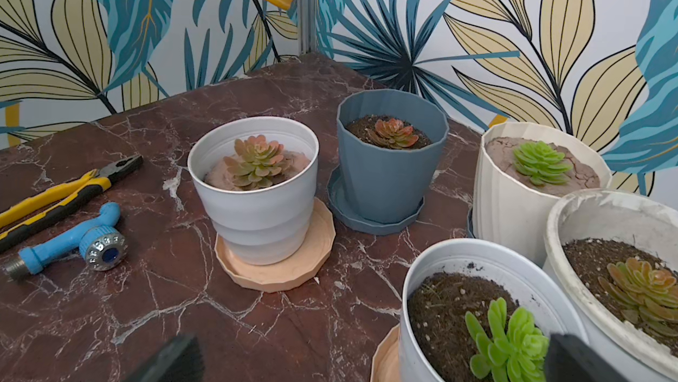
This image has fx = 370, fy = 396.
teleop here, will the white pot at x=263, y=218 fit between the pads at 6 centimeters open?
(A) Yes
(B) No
(B) No
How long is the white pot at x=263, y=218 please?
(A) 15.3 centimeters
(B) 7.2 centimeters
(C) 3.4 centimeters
(A) 15.3 centimeters
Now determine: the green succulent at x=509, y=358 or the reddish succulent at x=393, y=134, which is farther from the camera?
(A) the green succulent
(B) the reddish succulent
(B) the reddish succulent
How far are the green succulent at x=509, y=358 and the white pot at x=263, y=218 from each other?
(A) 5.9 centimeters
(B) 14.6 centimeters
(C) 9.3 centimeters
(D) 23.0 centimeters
(D) 23.0 centimeters
